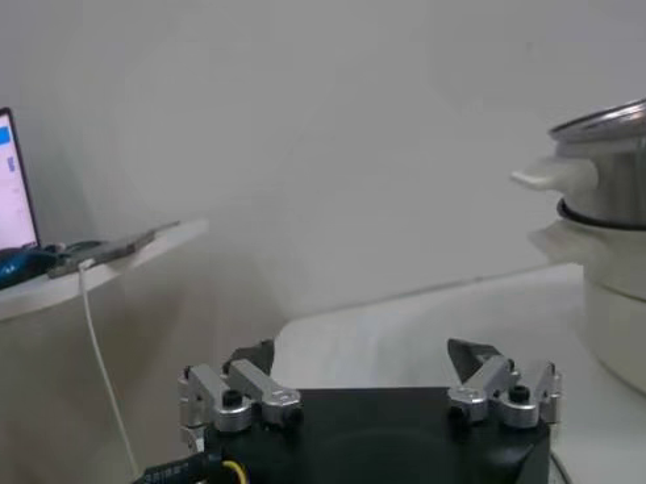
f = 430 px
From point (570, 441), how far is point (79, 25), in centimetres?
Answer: 85.2 cm
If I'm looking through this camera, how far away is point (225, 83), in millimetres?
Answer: 680 mm
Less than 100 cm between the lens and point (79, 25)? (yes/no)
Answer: Yes
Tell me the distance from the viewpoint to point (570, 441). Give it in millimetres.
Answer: 314 mm
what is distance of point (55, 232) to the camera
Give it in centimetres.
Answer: 79.7 cm
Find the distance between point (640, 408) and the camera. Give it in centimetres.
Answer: 32.3 cm
